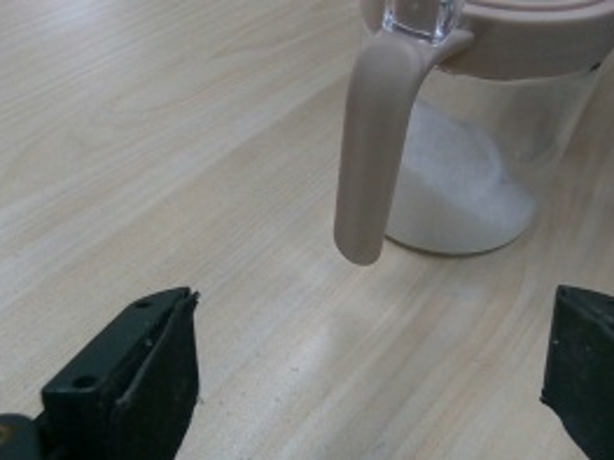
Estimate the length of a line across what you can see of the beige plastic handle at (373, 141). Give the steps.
Real span ≈ 6.4 cm
Opposite edges: (333, 235), (418, 40)
Span in the image = √((418 − 333)² + (235 − 40)²) = 213 px
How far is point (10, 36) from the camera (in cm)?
30.2
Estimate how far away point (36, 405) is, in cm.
15.7
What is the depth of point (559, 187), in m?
0.233
